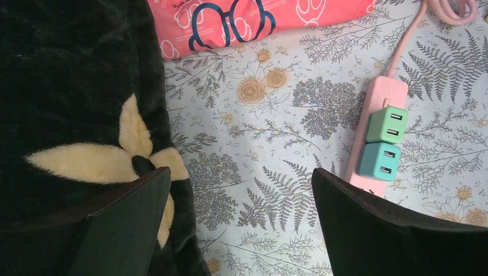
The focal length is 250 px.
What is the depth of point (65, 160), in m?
0.18
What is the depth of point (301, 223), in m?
0.34
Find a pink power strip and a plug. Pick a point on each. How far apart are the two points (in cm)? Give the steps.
Pink power strip: pixel (387, 92), depth ≈ 32.1 cm
Plug: pixel (381, 153), depth ≈ 26.8 cm
Difference across the image ≈ 8.6 cm
Depth difference = 32.1 - 26.8 = 5.3 cm
Straight-line distance = √(difference across the image² + depth difference²) = √(8.6² + 5.3²) = 10.1 cm
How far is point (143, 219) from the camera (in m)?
0.11
